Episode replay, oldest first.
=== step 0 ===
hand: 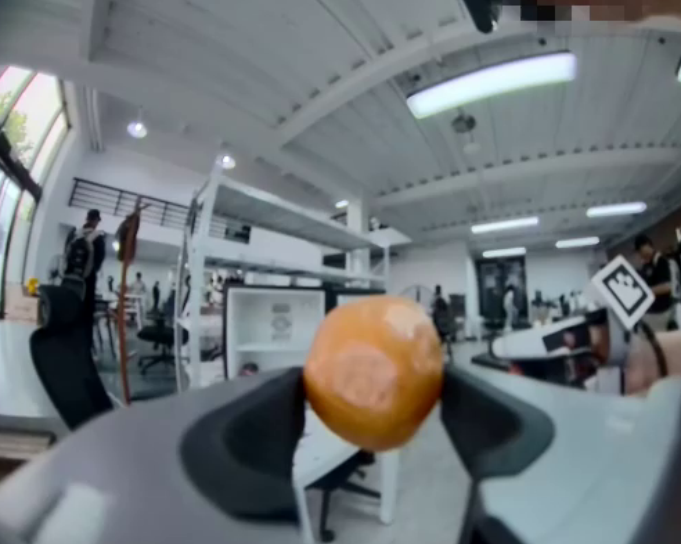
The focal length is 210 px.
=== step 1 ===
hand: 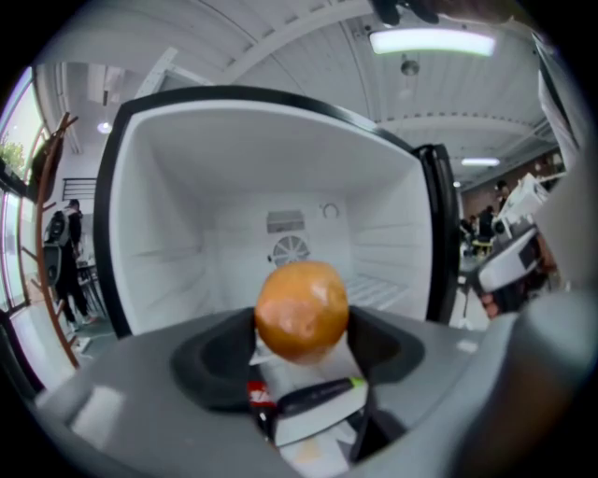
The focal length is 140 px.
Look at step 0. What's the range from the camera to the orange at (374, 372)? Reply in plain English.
Relative to the camera, the orange at (374, 372) sits at a depth of 7.5 cm.
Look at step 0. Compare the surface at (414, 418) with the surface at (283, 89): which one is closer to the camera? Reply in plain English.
Of the surface at (414, 418) and the surface at (283, 89), nearest the camera position is the surface at (414, 418).
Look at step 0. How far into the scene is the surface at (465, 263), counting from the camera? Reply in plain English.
The picture puts the surface at (465, 263) at a depth of 449.4 cm.
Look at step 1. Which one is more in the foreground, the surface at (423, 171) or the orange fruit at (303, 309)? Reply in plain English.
Of the surface at (423, 171) and the orange fruit at (303, 309), the camera is closer to the orange fruit at (303, 309).
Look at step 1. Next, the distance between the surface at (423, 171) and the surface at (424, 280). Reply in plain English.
The surface at (424, 280) lies at a distance from the surface at (423, 171) of about 19.3 cm.
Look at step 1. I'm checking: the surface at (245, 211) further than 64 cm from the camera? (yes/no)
no
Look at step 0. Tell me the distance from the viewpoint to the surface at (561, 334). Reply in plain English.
The estimated depth of the surface at (561, 334) from the camera is 13.2 cm.
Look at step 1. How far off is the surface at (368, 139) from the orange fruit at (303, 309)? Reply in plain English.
The orange fruit at (303, 309) and the surface at (368, 139) are 18.5 cm apart.
